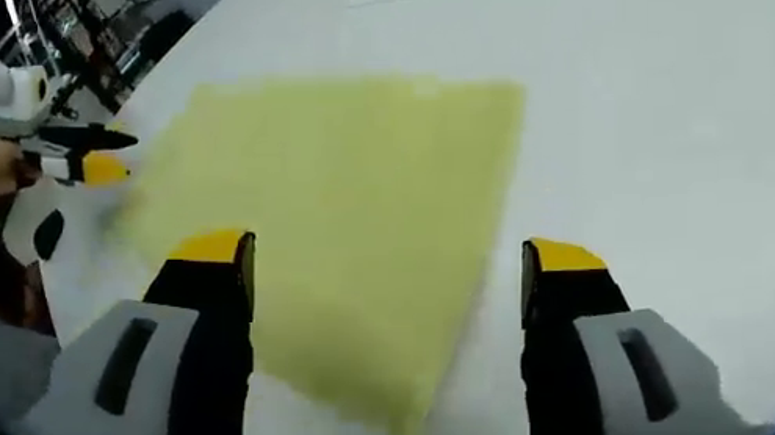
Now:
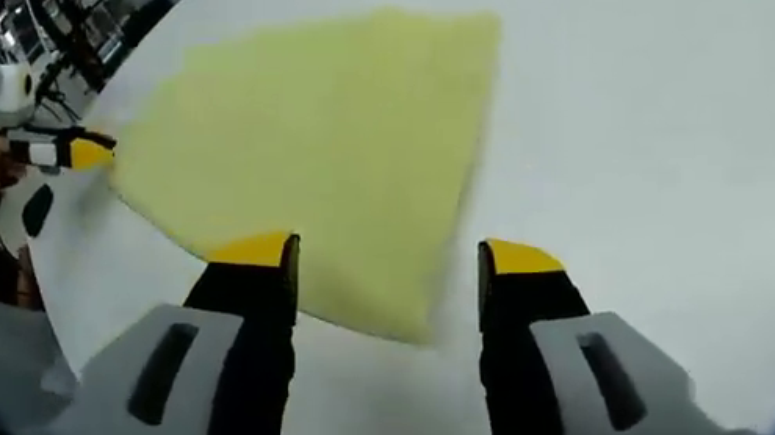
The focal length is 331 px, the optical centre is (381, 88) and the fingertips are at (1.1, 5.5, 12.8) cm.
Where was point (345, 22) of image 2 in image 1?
[356, 81]
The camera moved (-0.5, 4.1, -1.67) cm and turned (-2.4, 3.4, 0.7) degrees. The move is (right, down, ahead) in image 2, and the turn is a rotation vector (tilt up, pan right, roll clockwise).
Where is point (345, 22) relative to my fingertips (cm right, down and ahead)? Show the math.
Match in image 1: (356, 81)
Lens distortion: small
Corrected for the turn = (356, 81) rotated by (2.4, -3.4, -0.7) degrees = (336, 67)
Disparity in y = 67 − 22 = 45 px
Pixels from centre = 67 − 88 = -21 px
Depth = (focal length × move down − pixels from centre × move ahead) / disparity = (331 × 4.1 − (-21) × (-1.67)) / 45 = (1357.1 − 35.07) / 45 = 1322.03 / 45 = 29.4 cm
Right of the camera ≈ -3.3 cm
Down from the camera ≈ -6.0 cm
From the fingertips = (right, down, depth) − fingertips = (-3.3, -6.0, 29.4) − (1.1, 5.5, 12.8) = (-4.4, -11.5, 16.6) cm
Is that point where the fingertips would close? no
